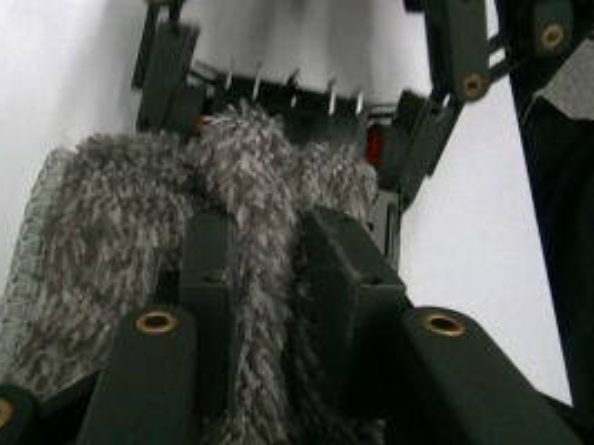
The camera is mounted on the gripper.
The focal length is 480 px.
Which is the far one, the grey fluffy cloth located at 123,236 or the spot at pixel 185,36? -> The spot at pixel 185,36
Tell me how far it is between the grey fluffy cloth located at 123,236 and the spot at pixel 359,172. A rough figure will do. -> 2 in
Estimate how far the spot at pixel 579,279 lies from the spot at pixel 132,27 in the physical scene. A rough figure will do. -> 10 in
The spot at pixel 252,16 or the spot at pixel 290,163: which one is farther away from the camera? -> The spot at pixel 252,16
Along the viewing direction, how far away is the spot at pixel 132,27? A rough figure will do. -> 7 in
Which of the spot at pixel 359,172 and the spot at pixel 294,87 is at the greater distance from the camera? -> The spot at pixel 294,87
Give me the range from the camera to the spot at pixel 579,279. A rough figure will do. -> 10 in
